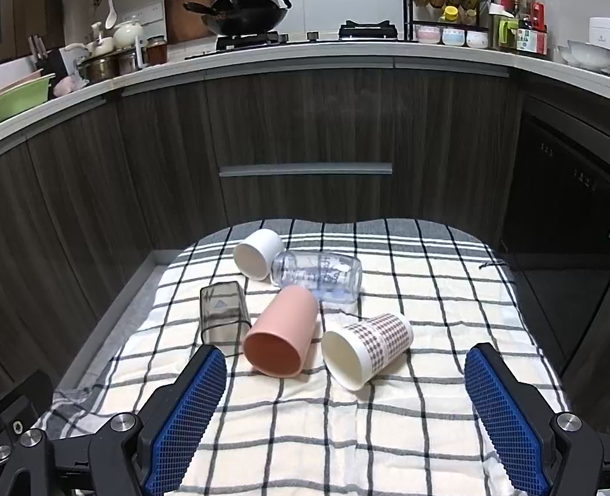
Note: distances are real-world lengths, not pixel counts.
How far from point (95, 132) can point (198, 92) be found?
390mm

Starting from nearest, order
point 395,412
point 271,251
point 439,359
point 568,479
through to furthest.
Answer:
point 568,479 → point 395,412 → point 439,359 → point 271,251

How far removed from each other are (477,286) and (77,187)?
114.6 centimetres

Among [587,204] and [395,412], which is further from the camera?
[587,204]

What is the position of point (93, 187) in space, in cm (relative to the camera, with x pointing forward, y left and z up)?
(107.3, 73.0, 20.5)

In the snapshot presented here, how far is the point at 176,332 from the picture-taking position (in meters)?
0.491

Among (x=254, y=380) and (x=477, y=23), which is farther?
(x=477, y=23)

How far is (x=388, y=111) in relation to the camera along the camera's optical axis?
102.1 cm

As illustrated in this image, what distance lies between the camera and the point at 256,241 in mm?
560

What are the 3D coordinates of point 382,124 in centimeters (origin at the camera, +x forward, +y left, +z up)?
(104.8, -23.2, 38.3)

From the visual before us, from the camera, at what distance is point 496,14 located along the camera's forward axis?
983 mm

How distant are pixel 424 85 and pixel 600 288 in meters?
0.744

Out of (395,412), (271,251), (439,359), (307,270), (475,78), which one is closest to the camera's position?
(395,412)

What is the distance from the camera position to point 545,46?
2.655ft

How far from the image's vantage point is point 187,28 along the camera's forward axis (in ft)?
4.690

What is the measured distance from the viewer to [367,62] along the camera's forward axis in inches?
37.26

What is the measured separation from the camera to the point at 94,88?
3.195 ft

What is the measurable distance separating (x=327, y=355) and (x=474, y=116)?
3.016ft

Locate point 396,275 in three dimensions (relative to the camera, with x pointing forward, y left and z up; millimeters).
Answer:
(560, -145, -44)

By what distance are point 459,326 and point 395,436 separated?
0.191 metres

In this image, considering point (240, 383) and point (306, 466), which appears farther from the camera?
point (240, 383)

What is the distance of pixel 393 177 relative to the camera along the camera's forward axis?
1.139 m

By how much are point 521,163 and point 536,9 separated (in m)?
0.522
